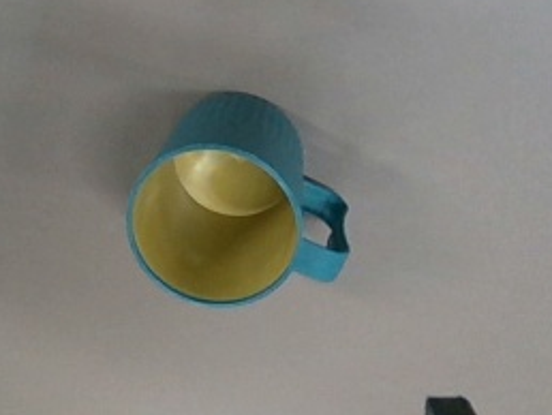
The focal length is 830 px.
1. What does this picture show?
A teal mug with a yellow inside sits tilted toward the camera on a plain greyish surface, with a small dark shape at the bottom edge.
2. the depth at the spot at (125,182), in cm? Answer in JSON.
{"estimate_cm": 47.6}
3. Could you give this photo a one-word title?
Mug
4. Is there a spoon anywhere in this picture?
No, there is no spoon in the picture.
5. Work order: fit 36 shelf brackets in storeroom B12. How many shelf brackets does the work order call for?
The work order calls for 36 shelf brackets.
